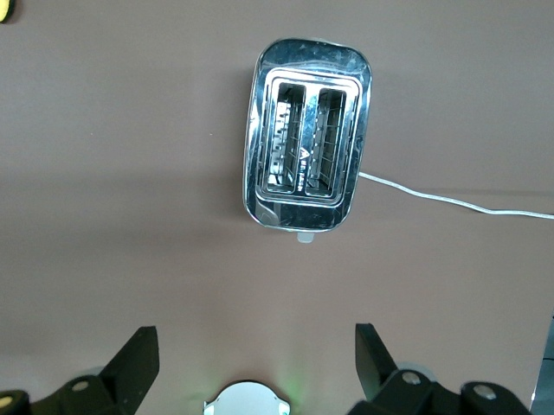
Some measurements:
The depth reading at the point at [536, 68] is 23.8 inches.
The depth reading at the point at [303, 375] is 28.9 inches.
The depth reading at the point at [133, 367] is 4.9 inches.
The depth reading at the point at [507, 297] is 28.1 inches.
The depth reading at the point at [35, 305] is 26.0 inches.
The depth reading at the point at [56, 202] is 24.2 inches.
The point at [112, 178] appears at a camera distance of 24.0 inches.
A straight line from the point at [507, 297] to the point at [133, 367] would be 32.1 inches long.
